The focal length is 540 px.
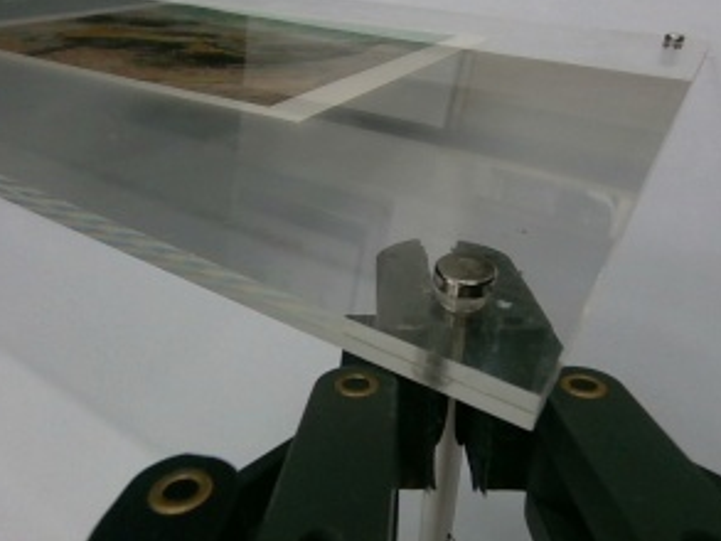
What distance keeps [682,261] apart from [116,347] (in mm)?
184

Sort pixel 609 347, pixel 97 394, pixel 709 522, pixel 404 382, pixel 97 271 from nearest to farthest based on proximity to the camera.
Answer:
pixel 709 522
pixel 404 382
pixel 609 347
pixel 97 394
pixel 97 271

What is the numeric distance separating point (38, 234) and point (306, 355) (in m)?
0.140

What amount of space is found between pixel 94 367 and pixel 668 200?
19.9 centimetres

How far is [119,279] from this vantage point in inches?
7.98

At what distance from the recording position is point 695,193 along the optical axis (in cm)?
17.7

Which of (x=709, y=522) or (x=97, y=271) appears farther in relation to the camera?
(x=97, y=271)

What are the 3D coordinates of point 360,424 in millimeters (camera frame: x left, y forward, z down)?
(0, 65, 19)

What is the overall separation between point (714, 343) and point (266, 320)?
13.3 cm

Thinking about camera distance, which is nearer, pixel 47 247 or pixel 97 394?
pixel 97 394

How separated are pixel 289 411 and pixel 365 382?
8.5 cm

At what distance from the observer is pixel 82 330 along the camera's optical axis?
19.0 centimetres

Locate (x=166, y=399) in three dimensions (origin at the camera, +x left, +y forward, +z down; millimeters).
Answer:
(58, 165, 39)

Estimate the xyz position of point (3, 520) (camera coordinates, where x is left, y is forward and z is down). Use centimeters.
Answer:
(9.6, 15.0, 6.8)

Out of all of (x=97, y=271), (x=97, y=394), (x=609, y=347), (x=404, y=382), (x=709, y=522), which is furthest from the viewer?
(x=97, y=271)

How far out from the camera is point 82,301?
199 mm

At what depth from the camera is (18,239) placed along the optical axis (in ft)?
0.751

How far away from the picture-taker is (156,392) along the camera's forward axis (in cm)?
16.7

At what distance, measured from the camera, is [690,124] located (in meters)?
0.198

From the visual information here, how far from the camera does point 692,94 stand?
20.8cm

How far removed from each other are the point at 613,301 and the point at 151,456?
142 millimetres

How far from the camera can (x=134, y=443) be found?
0.158 metres

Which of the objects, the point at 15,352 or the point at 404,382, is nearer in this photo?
the point at 404,382
